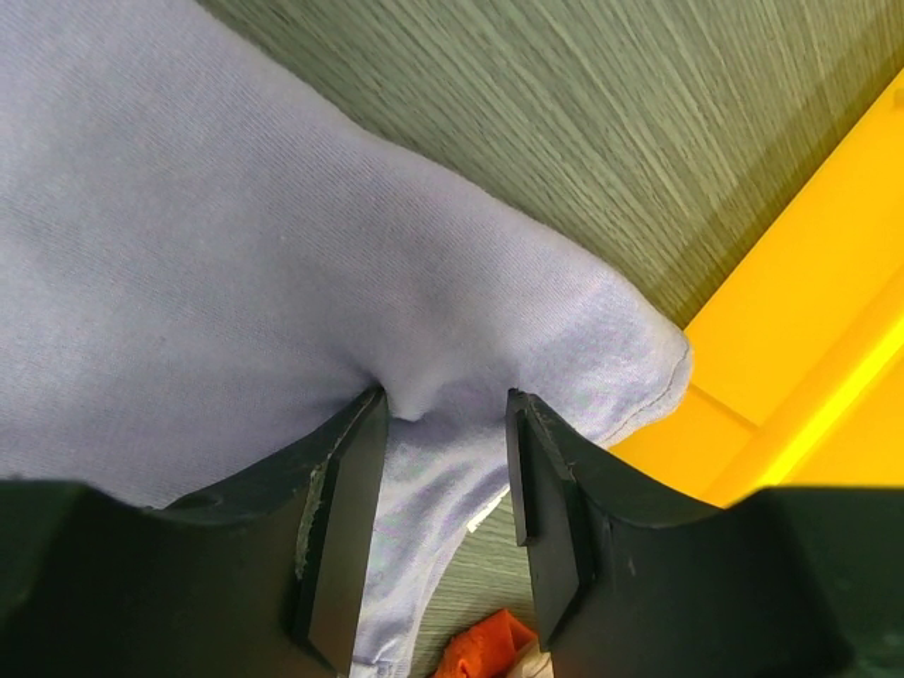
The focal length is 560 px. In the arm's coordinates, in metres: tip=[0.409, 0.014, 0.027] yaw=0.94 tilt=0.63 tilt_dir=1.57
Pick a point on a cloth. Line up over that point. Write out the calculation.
Cloth: at (284, 240)
Going straight down, the gripper lands at: (440, 401)
Offset right in the image ≈ -0.034 m
Offset up in the image ≈ 0.050 m
Image right, in the arm's axes = (cos(yaw), sin(yaw)) = (cos(0.94), sin(0.94)) = (0.590, 0.808)
Image up, in the arm's axes = (-sin(yaw), cos(yaw)) = (-0.808, 0.590)
Move = offset right × image right + offset up × image up = -0.034 × (0.590, 0.808) + 0.050 × (-0.808, 0.590) = (-0.060, 0.002) m
New position = tip + move = (0.409, 0.014) + (-0.060, 0.002) = (0.349, 0.016) m
Distance to move = √((-0.060)² + 0.002²) = 0.060 m
Lined up already (within 0.02 m)? 0.060 ≥ 0.02, so no
